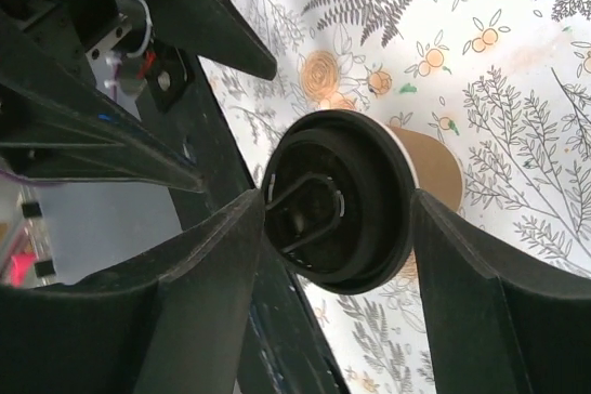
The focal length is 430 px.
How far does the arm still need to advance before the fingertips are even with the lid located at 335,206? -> That'd be 1.8 cm.
